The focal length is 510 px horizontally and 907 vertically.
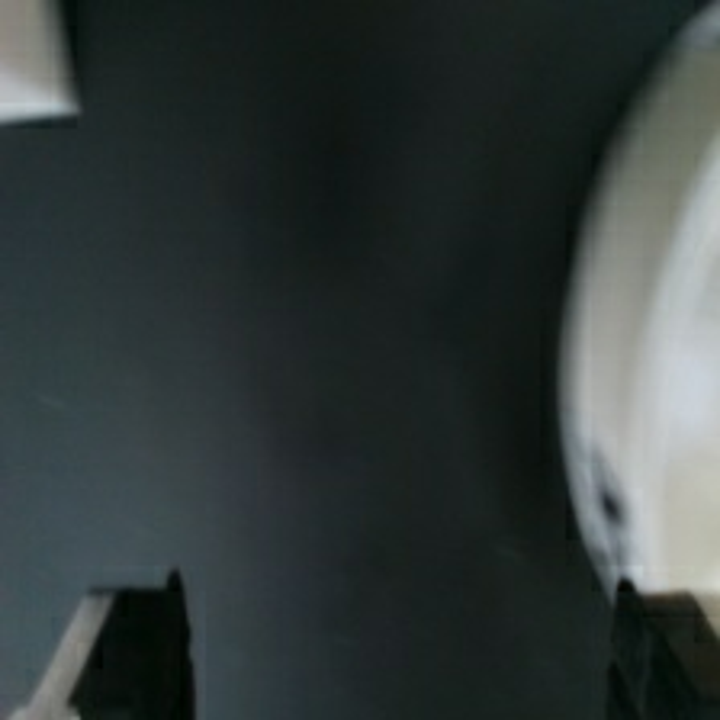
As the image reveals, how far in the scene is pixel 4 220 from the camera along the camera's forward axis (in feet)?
0.407

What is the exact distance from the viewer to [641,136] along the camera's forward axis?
0.399ft

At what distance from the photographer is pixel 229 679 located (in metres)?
0.147

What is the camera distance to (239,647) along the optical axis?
147 mm

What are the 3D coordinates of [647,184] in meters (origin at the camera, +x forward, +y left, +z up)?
(0.120, -0.067, 0.023)

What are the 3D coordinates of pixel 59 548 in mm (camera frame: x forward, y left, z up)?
(140, 84, -30)

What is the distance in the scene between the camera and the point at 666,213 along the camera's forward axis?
0.120 metres

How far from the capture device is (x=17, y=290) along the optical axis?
127 mm

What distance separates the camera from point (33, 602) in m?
0.142

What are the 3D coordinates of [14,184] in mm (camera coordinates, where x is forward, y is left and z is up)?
(123, 85, 23)

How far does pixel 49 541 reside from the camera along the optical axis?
0.458ft

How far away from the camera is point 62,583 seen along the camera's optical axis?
14.2 centimetres
